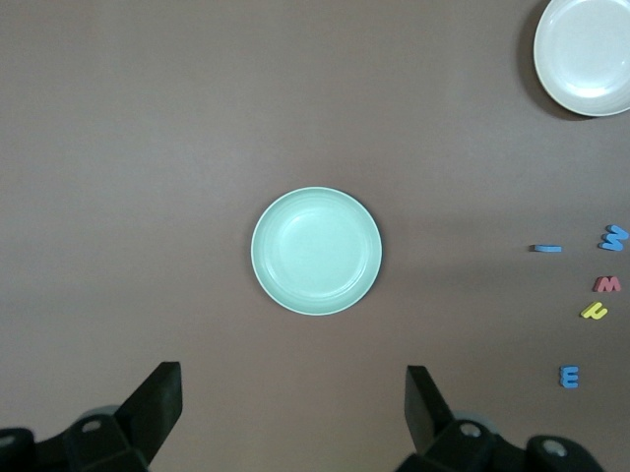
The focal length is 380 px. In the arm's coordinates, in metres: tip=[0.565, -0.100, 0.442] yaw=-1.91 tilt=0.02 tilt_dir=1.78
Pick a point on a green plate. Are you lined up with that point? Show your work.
Green plate: pixel (316, 251)
Spot straight below the gripper: (317, 251)
Error right in the picture ≈ -0.001 m
Error up in the picture ≈ 0.001 m
Picture right, in the arm's axes = (cos(yaw), sin(yaw)) = (cos(-1.91), sin(-1.91)) = (-0.333, -0.943)
Picture up, in the arm's axes = (-sin(yaw), cos(yaw)) = (0.943, -0.333)
Move = error right × picture right + error up × picture up = -0.001 × (-0.333, -0.943) + 0.001 × (0.943, -0.333) = (0.001, 0.001) m
New position = tip + move = (0.565, -0.100) + (0.001, 0.001) = (0.566, -0.099) m
Distance to move = √(0.001² + 0.001²) = 0.001 m
Lined up (within 0.02 m)? 0.001 < 0.02, so yes
